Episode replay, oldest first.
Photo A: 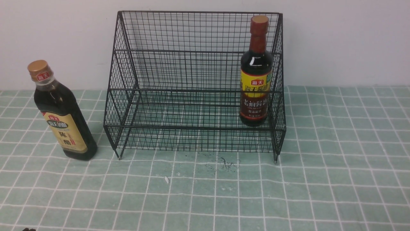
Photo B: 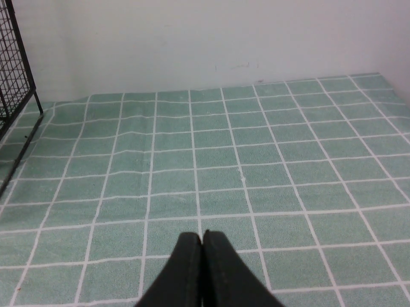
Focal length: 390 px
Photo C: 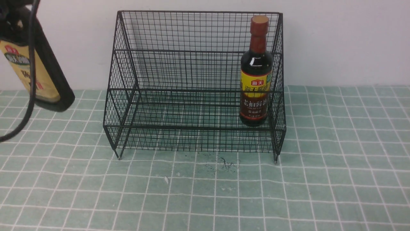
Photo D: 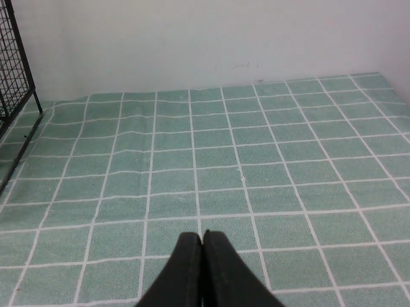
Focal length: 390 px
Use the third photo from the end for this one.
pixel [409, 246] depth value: 32 centimetres
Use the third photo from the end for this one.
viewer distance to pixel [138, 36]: 52 centimetres
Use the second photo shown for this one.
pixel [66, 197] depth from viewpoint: 37 centimetres
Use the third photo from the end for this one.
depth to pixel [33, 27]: 49 centimetres
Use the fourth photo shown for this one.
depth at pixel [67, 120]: 50 centimetres
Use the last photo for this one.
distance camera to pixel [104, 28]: 51 centimetres
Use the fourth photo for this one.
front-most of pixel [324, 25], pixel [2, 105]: pixel [2, 105]
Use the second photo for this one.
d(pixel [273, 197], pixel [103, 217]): 16 centimetres
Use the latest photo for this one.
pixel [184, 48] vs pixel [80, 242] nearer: pixel [80, 242]
